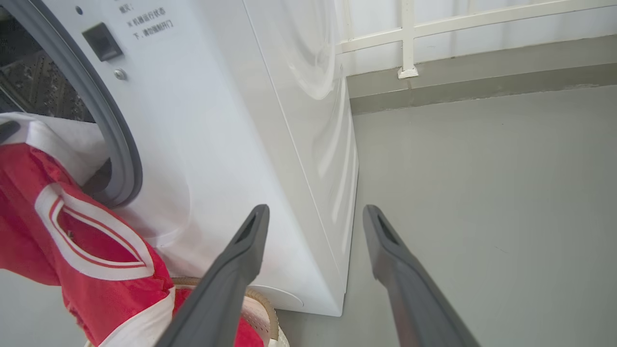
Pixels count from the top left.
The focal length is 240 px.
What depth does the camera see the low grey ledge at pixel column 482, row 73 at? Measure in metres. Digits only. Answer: 0.848
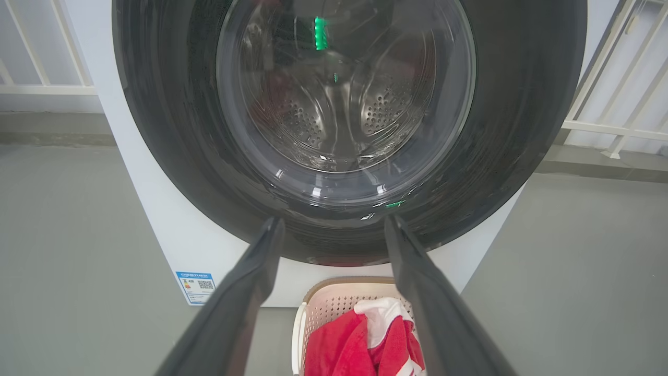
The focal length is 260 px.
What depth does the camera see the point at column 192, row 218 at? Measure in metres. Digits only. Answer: 0.412
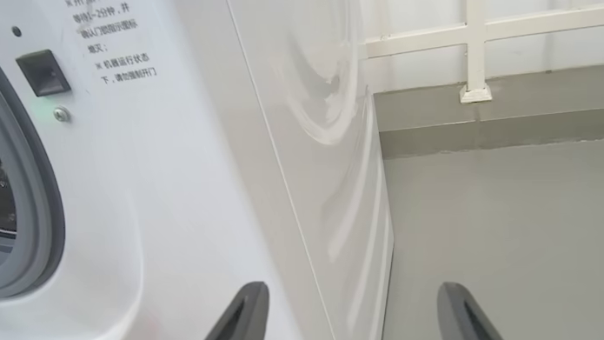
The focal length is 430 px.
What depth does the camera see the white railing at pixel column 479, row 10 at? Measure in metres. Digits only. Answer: 1.036
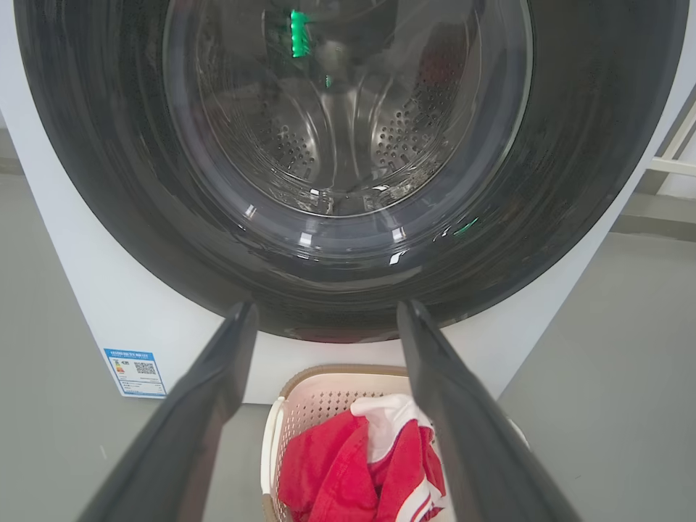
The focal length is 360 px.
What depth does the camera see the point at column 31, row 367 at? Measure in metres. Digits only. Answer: 0.528
